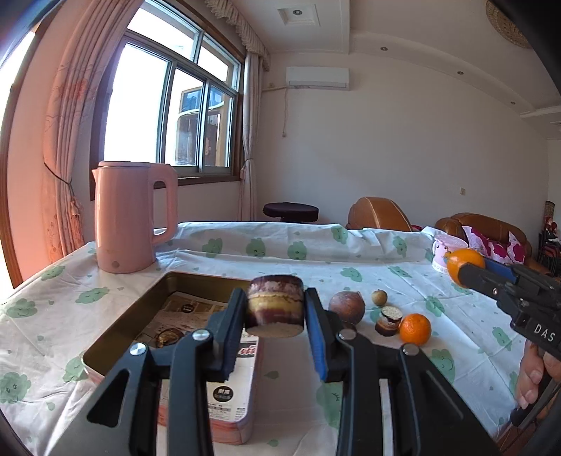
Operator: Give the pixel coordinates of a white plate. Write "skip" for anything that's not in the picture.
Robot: skip
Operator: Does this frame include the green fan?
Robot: no
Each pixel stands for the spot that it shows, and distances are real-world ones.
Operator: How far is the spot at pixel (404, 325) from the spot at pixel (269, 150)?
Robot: ~2.66 m
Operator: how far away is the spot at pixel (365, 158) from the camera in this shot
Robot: It's 2.30 m away.
